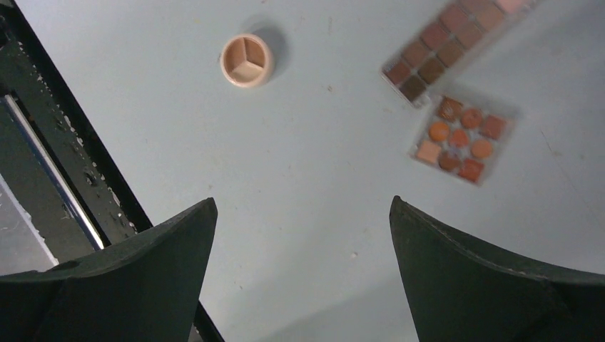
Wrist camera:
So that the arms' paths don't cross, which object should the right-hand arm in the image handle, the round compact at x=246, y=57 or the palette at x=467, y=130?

the palette

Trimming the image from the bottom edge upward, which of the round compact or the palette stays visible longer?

the round compact

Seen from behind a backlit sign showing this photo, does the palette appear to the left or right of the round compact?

left

